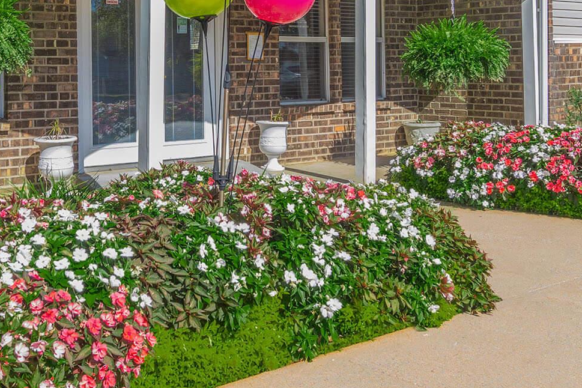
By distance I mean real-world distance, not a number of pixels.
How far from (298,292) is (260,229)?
423 mm

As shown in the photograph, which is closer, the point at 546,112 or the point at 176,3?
the point at 176,3

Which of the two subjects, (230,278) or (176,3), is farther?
(176,3)

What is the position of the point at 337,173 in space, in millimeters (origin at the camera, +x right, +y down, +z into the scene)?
(543, -263, 10313)

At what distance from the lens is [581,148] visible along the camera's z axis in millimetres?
8559

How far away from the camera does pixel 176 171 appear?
566 cm

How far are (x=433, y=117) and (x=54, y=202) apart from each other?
8.85 meters

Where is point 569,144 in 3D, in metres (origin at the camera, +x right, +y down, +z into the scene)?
(2.72, -0.51, 8.69)

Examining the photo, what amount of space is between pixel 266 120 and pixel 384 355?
623 centimetres

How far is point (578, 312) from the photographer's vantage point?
17.9ft

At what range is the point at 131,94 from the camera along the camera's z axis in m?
9.41

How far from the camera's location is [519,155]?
874 cm

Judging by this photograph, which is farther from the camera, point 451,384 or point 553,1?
point 553,1

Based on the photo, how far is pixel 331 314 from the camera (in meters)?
4.65

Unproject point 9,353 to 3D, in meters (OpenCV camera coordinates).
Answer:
(-1.14, 0.64, 3.44)

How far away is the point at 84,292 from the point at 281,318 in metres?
1.15

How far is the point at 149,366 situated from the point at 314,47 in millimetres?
8016

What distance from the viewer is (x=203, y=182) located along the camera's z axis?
5405 millimetres

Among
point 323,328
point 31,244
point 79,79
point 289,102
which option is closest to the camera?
point 31,244

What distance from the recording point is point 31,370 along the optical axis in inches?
136

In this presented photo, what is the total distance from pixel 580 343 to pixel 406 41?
22.4ft

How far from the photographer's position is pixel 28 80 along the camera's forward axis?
8.32m

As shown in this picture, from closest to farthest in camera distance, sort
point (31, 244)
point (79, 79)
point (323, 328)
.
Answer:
1. point (31, 244)
2. point (323, 328)
3. point (79, 79)
